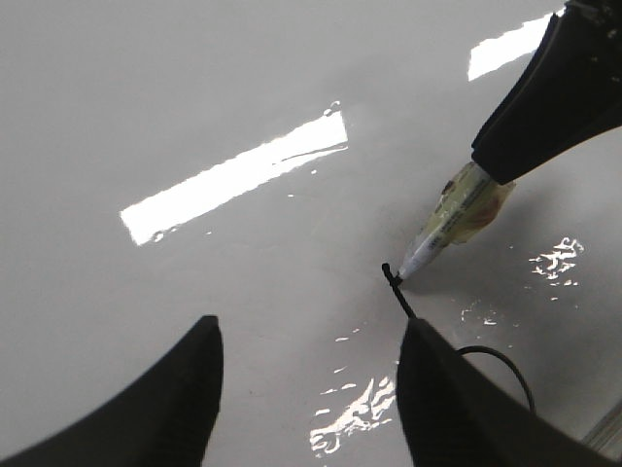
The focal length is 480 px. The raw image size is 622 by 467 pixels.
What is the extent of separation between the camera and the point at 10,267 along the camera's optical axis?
239 mm

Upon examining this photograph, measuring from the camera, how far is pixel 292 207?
0.935 feet

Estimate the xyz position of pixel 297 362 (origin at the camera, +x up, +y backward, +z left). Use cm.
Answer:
(-7.7, -24.8, 0.7)

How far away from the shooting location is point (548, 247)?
311mm

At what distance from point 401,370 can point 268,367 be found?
147 mm

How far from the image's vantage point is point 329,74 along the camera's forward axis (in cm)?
33.2

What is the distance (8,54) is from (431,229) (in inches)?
10.43

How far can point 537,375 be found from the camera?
274 mm

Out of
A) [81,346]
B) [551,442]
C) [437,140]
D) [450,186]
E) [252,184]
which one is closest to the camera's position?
[551,442]

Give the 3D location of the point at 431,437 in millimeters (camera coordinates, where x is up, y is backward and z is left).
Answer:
(-41, -90, -22)

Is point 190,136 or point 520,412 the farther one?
point 190,136

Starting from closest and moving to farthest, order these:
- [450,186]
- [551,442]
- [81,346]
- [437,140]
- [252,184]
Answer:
[551,442] < [81,346] < [450,186] < [252,184] < [437,140]

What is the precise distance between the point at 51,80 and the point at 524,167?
264 millimetres

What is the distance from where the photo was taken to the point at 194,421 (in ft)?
0.30

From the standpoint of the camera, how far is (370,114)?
0.33 m

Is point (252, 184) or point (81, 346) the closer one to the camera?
point (81, 346)

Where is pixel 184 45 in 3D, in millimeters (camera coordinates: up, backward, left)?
(110, -316, 83)

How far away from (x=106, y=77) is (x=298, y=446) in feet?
0.77

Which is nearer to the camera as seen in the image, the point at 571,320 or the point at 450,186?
the point at 450,186

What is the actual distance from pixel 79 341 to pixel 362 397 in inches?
5.61

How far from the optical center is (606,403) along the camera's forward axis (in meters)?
0.27

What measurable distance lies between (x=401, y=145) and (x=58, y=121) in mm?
209

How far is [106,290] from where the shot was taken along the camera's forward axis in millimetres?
244
